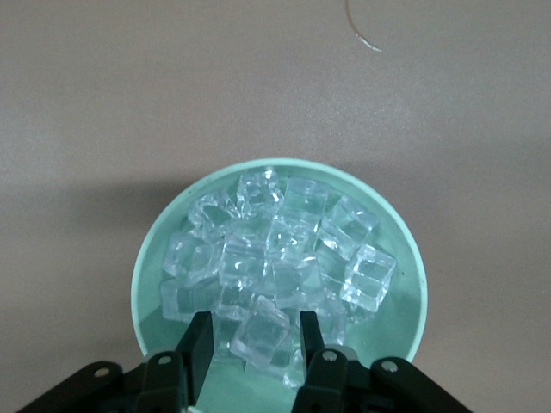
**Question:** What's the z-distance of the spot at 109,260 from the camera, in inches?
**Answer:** 7.9 in

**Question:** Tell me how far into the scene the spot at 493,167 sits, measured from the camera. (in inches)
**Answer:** 7.6 in

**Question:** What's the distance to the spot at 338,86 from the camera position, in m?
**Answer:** 0.187 m

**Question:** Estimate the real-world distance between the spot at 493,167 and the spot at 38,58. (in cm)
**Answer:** 26.8 cm

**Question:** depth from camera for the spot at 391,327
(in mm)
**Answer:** 162 mm

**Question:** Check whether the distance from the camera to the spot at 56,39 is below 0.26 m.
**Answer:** yep

